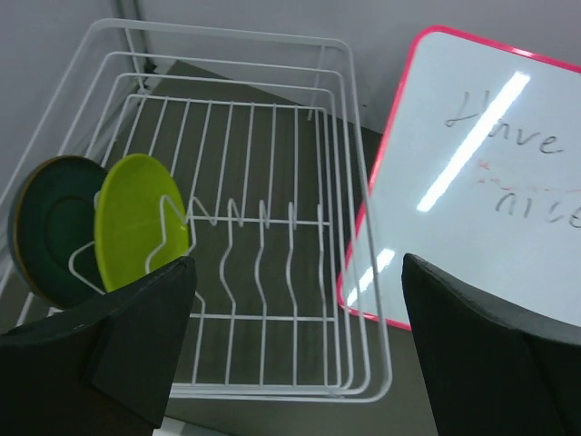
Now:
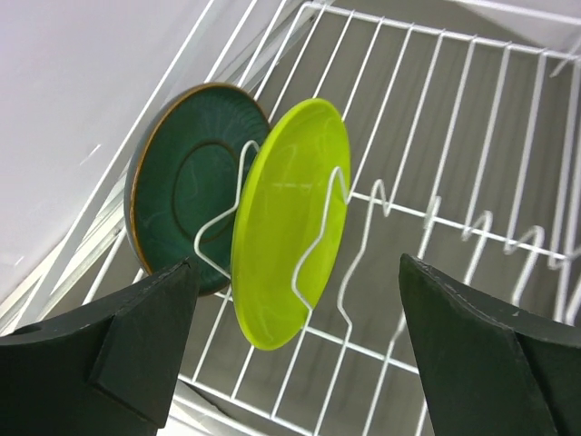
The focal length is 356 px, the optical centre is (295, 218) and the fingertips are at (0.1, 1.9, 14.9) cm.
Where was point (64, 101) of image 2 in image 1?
out of view
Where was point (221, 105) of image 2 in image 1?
[70, 170]
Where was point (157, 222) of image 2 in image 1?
[36, 257]
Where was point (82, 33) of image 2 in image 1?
out of view
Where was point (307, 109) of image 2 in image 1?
[129, 160]
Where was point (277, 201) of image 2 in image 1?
[124, 226]
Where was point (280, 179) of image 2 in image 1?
[122, 211]
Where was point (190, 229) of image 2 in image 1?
[62, 259]
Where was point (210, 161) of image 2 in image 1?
[69, 210]
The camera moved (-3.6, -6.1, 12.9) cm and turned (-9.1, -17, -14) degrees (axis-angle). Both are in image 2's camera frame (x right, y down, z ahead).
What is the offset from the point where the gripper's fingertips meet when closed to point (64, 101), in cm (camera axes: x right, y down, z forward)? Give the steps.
Same point in image 1: out of view, so can't triangulate
Depth by eye ≈ 26.5 cm
Right of the camera ≈ -17.4 cm
Down from the camera ≈ -8.9 cm
From the fingertips = (right, down, depth) - fingertips = (-17.4, -8.9, 26.5) - (0.1, 1.9, 14.9) = (-17.5, -10.8, 11.6) cm
If I closed now, would that point be between the fingertips? no
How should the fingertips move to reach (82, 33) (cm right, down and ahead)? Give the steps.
Same point in image 1: out of view, so can't triangulate
Depth by eye ≈ 24.3 cm
Right of the camera ≈ -14.8 cm
Down from the camera ≈ -12.9 cm
From the fingertips = (right, down, depth) - fingertips = (-14.8, -12.9, 24.3) - (0.1, 1.9, 14.9) = (-14.9, -14.8, 9.4) cm
If I closed now, would that point be between the fingertips? no
